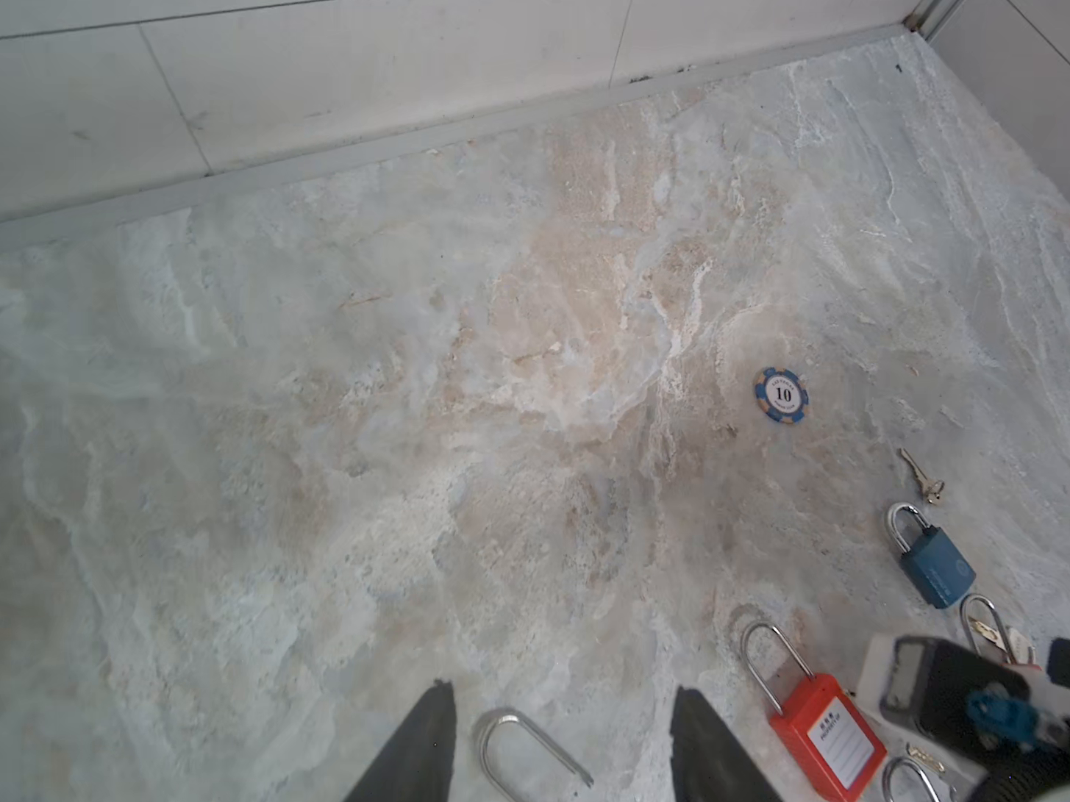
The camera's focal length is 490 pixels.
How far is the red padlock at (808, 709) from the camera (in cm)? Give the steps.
Real size ≈ 4.2 cm
Edges: (776, 733), (840, 687)
Size in pixels = √((840 − 776)² + (733 − 687)²) = 79 px
Distance from the camera = focal length × real size ÷ size in pixels = 490 × 4.2 ÷ 79 = 26.1 cm
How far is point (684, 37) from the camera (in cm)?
45.6
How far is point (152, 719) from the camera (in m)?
0.217
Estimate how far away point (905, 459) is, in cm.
35.6
